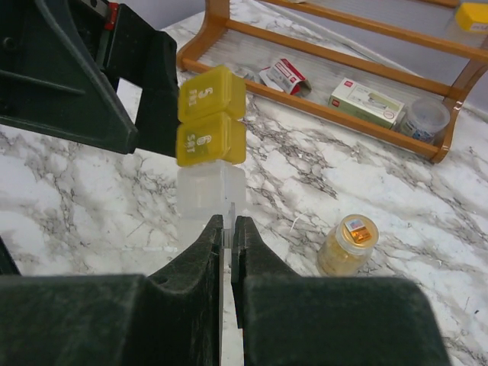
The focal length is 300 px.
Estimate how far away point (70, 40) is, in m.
0.140
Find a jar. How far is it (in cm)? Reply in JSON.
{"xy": [351, 240], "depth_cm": 29.6}
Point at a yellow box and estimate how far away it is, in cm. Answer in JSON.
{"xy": [214, 91], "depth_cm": 17.5}
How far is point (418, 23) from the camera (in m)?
0.419
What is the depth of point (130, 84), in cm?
56.8
